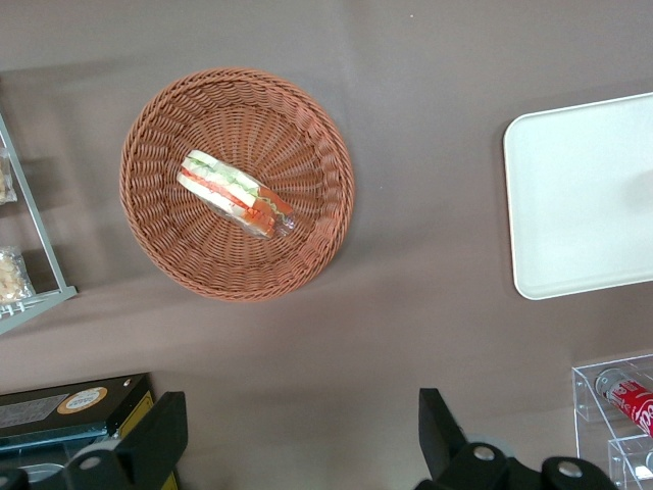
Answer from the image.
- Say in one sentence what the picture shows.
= The picture shows a view from above of a wicker basket with a wrapped sandwich in it, beside an empty pale tray, with black gripper fingers at the bottom edge.
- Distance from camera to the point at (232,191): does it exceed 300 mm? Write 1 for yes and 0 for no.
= 1
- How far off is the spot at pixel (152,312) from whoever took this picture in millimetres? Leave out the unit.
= 590
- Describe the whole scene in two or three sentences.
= A round reddish-brown wicker basket holding a wrapped sandwich sits on a plain grey-brown surface, with an empty whitish tray to its right. A rack with clear-wrapped items is at the left edge, and a clear holder with a red can or bottle is at the lower right. Black gripper fingers reach in from the bottom, near a dark box with yellow on it at the lower left.
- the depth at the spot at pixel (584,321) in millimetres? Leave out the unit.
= 597
